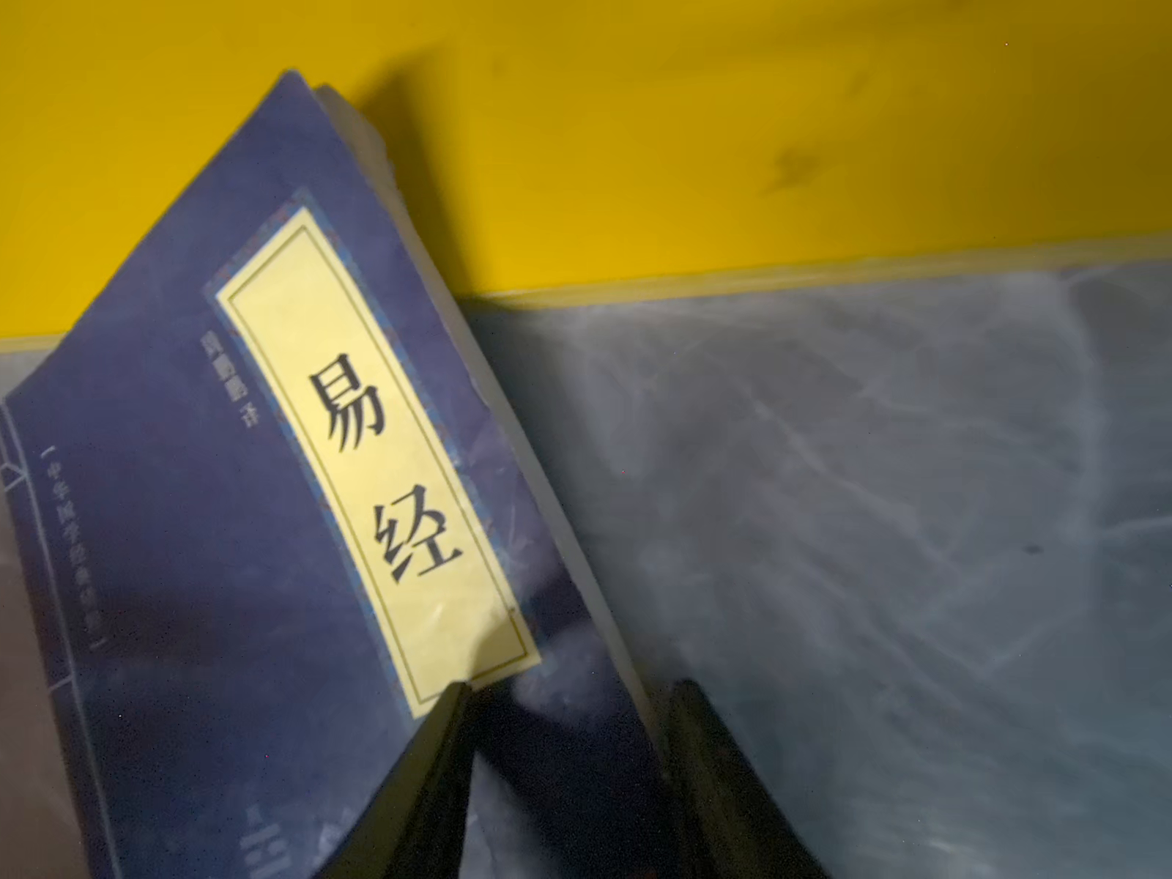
Which thirds line could the book reach without crossing the centre of the frame: left or right?
Left.

Is the claim 'the book is not on the right side of the photo' correct?
Yes.

